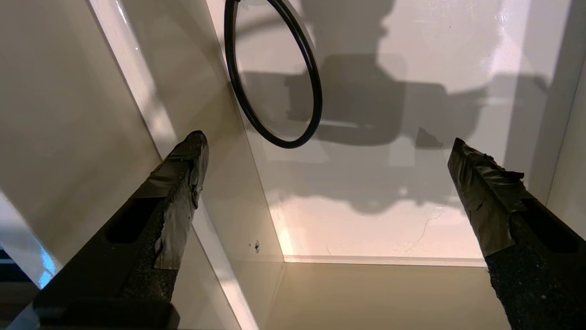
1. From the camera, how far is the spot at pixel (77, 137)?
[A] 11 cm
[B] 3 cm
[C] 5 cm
[A] 11 cm
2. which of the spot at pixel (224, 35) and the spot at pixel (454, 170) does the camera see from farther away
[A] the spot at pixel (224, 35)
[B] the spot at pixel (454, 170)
[A] the spot at pixel (224, 35)
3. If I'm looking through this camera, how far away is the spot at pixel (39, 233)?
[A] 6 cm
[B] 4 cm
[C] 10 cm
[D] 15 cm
[C] 10 cm
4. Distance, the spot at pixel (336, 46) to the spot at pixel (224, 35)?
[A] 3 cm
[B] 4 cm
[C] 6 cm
[C] 6 cm
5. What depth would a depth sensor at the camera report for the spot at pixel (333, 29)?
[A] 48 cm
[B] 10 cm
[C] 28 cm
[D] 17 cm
[D] 17 cm
